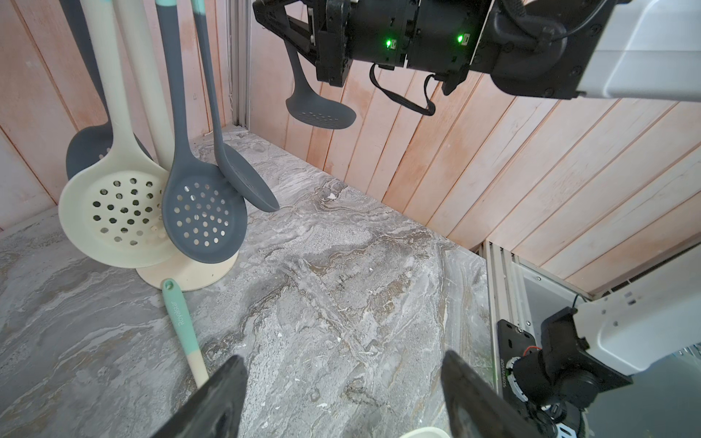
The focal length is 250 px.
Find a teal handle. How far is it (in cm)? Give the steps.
Position in the image: (173, 298)
Opposite edges: (166, 278), (192, 351)
Apparent size = √((192 − 166)² + (351 − 278)²) = 77 px
True size ≈ 10.3 cm
Distance = focal length × true size / apparent size = 250 × 10.3 / 77 = 33.4 cm
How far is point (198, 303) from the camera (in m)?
0.34
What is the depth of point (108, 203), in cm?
22.8
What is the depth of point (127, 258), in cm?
24.4
